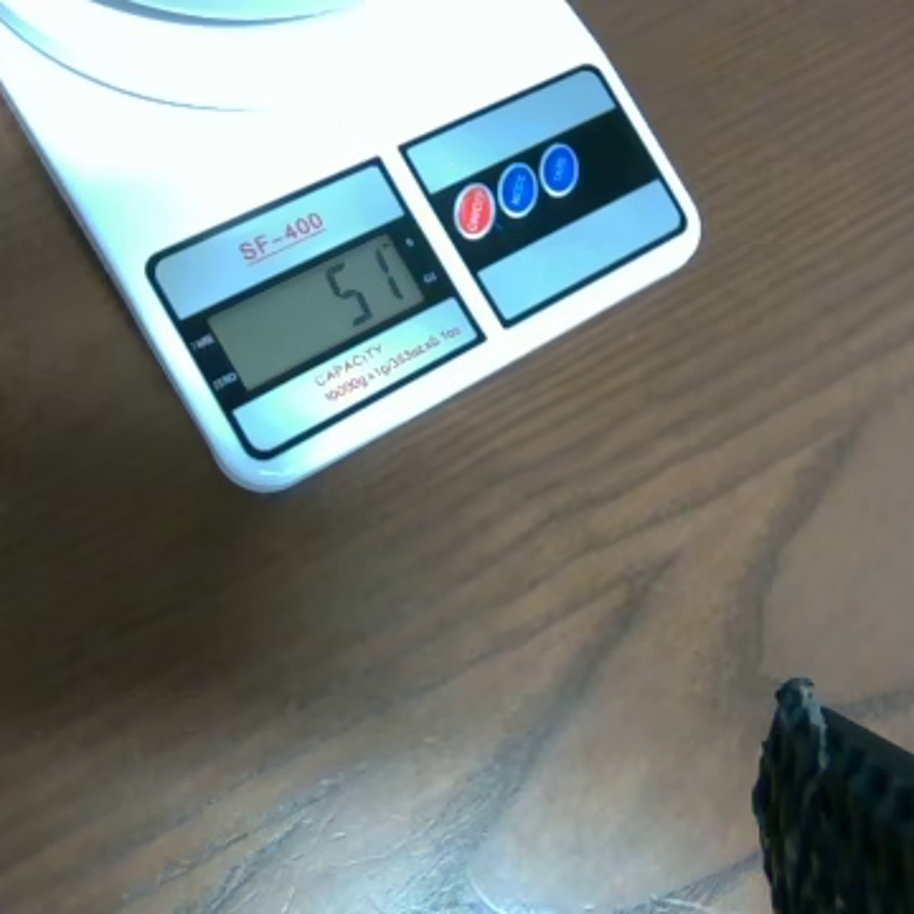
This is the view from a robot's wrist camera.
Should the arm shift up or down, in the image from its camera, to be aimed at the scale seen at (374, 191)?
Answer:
up
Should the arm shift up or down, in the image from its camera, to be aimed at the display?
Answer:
up
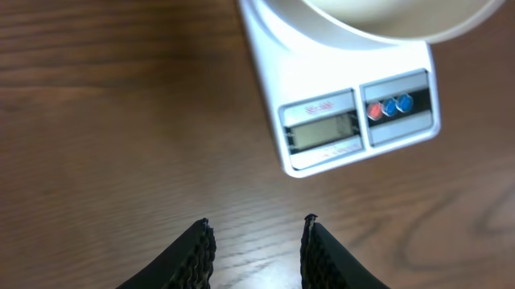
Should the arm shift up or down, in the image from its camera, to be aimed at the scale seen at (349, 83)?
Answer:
up
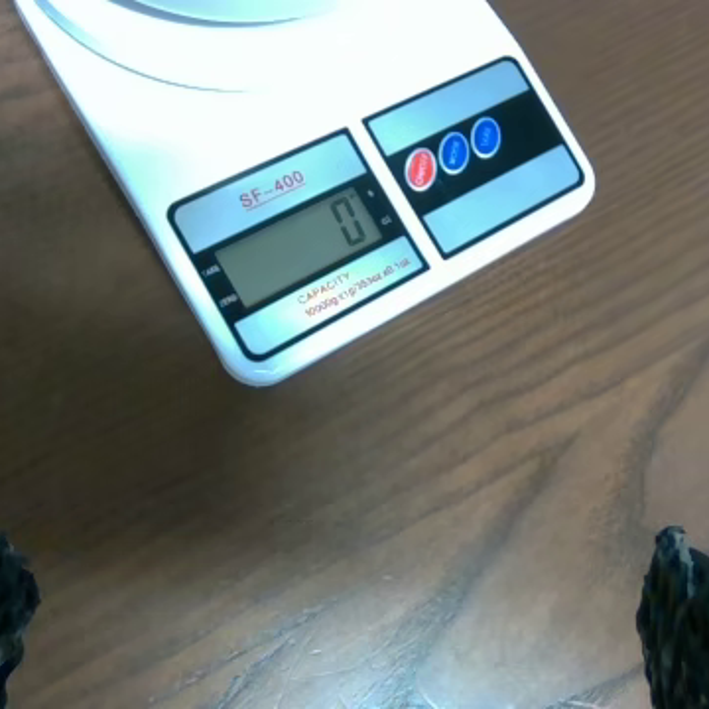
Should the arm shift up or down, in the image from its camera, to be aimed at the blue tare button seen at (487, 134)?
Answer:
up
